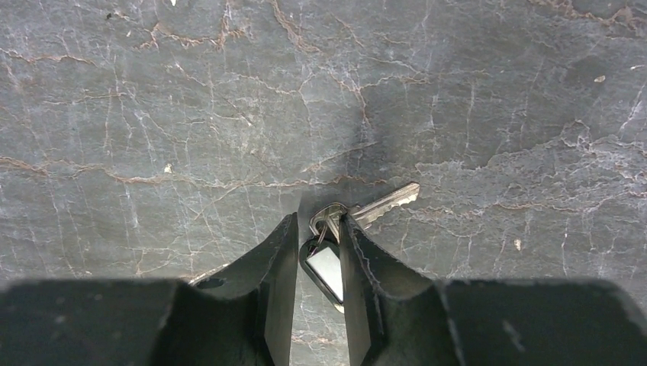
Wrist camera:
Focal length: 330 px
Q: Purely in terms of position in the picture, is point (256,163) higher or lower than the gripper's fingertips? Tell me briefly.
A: Point (256,163) is higher in the picture.
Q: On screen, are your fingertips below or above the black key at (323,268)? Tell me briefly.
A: The fingertips appear above the black key at (323,268) in the photo.
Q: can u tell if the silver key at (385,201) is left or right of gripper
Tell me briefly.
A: I'd say right.
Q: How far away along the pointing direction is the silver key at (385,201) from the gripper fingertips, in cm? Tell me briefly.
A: That'd be 0.8 centimeters.
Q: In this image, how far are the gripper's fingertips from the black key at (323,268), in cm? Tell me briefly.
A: Around 2.9 centimeters, I'd say.
